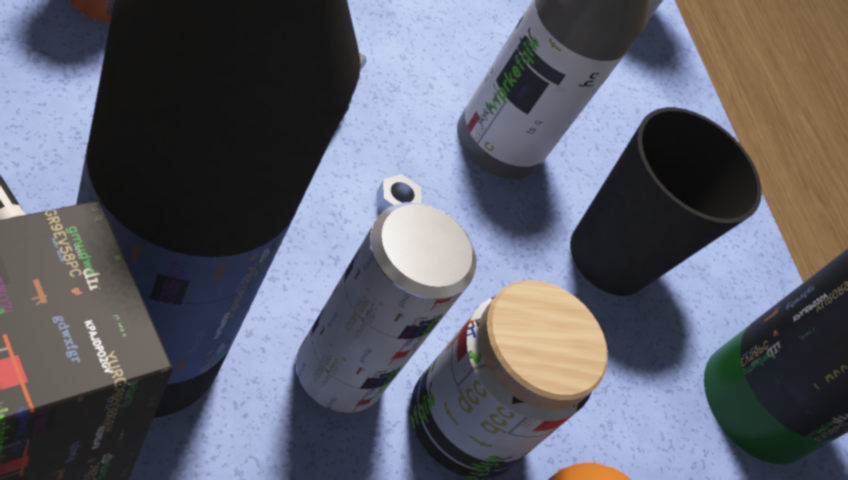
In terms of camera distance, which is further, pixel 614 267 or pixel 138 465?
pixel 614 267

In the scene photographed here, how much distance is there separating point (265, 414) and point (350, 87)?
0.238 m

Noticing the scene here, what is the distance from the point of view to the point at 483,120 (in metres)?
0.672

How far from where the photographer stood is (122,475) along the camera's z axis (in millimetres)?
385

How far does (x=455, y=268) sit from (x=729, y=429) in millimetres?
279

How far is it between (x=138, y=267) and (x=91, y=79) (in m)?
0.256

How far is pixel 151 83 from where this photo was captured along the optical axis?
1.058 ft

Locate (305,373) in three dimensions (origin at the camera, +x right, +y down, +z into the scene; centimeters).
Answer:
(-6.4, 7.2, 53.6)

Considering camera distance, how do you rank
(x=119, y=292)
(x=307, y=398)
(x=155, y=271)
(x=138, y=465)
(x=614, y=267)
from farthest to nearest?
1. (x=614, y=267)
2. (x=307, y=398)
3. (x=138, y=465)
4. (x=155, y=271)
5. (x=119, y=292)

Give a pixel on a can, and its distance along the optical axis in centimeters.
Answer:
(385, 305), 46.0 centimeters

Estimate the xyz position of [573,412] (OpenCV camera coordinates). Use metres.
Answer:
(0.075, 0.086, 0.500)

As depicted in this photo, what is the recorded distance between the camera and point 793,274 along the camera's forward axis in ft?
2.484

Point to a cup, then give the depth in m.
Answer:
(652, 220), 0.602 m

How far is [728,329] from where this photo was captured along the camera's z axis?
69.8cm

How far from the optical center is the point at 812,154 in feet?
7.705

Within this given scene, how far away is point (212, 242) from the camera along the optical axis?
38.0 centimetres

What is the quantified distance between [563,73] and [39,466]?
39.7 centimetres

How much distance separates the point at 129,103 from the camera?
1.101ft
